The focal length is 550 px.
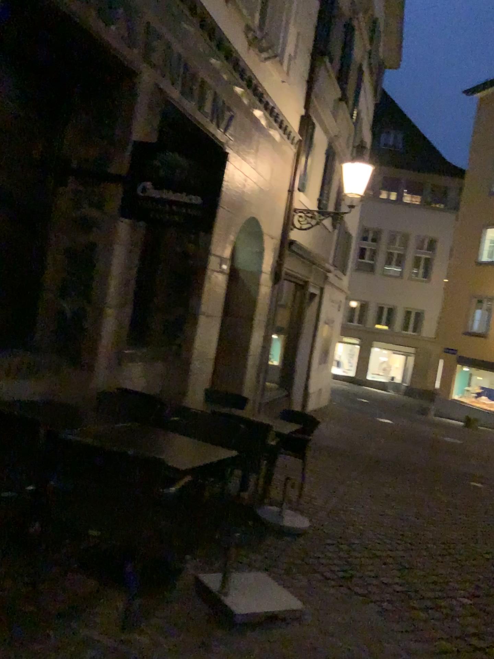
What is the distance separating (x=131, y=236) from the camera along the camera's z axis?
4660 millimetres

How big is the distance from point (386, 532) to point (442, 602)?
1.20 metres

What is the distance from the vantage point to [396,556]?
3.97 metres

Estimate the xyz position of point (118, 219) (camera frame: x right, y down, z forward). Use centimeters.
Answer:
(-105, -85, 446)

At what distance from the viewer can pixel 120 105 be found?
4344mm

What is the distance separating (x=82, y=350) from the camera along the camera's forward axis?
4.45m

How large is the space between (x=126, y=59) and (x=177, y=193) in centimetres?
108

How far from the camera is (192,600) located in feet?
9.13

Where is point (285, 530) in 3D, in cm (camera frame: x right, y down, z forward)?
(30, 158, 415)

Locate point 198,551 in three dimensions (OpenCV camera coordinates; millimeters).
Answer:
(-303, 1444, 3445)

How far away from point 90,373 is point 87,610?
2.19 meters

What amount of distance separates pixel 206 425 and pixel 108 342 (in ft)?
3.52

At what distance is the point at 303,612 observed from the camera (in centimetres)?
286

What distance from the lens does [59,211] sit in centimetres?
443

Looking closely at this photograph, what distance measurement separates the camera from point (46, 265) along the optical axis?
4422 mm

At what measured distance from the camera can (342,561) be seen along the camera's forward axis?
3699mm
